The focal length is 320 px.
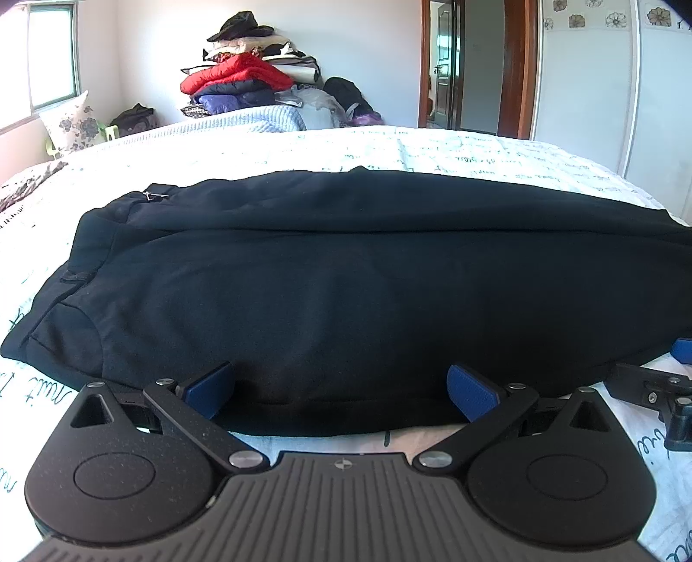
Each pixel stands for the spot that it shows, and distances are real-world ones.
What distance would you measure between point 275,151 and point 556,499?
0.549m

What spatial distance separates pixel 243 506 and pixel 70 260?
0.289 m

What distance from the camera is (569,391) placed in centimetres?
12.8

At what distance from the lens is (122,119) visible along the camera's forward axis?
202.7 centimetres

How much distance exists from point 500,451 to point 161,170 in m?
0.590

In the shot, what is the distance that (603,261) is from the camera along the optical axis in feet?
0.701

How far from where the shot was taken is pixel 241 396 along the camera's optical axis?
0.136 meters

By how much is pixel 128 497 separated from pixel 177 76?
305.4 cm

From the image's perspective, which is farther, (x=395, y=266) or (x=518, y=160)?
(x=518, y=160)

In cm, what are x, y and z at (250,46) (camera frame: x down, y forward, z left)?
(-160.1, 161.0, 59.7)

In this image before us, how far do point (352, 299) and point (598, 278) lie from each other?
0.200 meters

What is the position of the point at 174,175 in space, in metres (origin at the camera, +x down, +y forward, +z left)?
(-0.179, 0.433, 0.260)

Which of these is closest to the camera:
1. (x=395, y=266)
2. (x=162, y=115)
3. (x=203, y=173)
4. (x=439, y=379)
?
(x=439, y=379)

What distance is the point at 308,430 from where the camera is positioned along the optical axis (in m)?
0.126

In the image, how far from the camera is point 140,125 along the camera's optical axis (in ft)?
6.963

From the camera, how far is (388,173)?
0.317m

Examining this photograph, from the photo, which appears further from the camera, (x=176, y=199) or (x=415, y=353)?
(x=176, y=199)

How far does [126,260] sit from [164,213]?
2.50 inches

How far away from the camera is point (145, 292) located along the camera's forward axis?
0.191 m

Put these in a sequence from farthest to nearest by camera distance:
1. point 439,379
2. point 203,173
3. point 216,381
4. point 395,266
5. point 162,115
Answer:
point 162,115 > point 203,173 > point 395,266 > point 439,379 > point 216,381

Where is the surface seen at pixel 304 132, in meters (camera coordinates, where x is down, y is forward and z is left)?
(-0.338, 0.633, 0.079)

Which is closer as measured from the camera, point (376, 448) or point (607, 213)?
point (376, 448)

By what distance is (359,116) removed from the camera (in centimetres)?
208.3
